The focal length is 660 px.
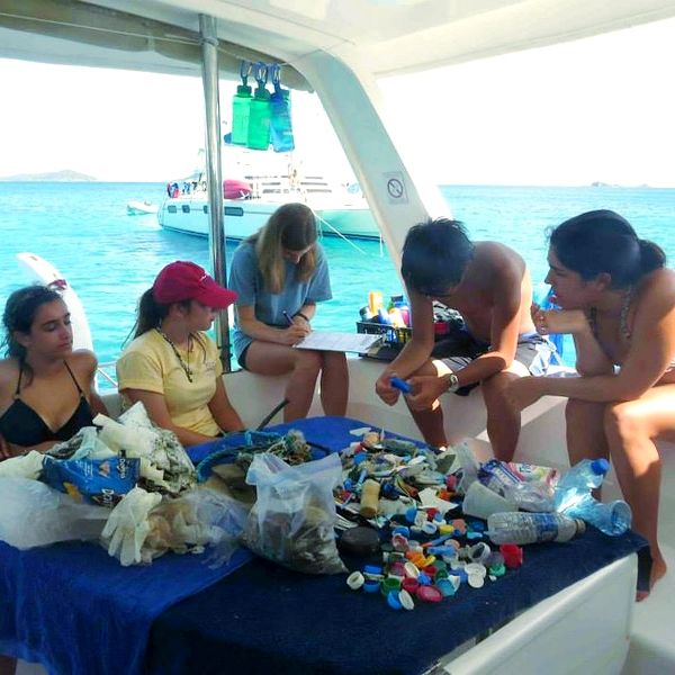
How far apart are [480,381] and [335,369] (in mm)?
642

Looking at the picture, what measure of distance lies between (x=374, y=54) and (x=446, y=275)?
5.53 feet

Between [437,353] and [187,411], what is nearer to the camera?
[187,411]

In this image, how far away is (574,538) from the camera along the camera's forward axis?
131cm

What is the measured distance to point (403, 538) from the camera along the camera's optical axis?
127 cm

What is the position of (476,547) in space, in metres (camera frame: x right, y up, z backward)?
(0.26, -0.39, -1.23)

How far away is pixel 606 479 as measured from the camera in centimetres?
212

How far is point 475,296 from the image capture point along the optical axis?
8.01ft

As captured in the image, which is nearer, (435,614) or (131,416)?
(435,614)

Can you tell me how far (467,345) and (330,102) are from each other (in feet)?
4.92

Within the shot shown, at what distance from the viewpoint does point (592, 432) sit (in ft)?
6.42

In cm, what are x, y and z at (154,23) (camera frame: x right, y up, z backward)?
(-77, 132, -278)

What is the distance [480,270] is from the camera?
235cm

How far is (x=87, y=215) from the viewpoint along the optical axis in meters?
28.2

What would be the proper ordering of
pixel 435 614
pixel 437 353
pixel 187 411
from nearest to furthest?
pixel 435 614, pixel 187 411, pixel 437 353

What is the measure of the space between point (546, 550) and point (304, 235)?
1735mm

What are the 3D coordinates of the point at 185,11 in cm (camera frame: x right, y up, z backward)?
(-61, 131, -265)

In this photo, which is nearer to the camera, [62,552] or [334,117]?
[62,552]

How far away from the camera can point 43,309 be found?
1925mm

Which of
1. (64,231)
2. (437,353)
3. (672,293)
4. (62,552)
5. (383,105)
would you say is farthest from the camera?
(64,231)

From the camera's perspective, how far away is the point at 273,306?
286 centimetres

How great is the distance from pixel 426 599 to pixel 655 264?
119 centimetres

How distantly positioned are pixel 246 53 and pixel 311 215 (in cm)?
100
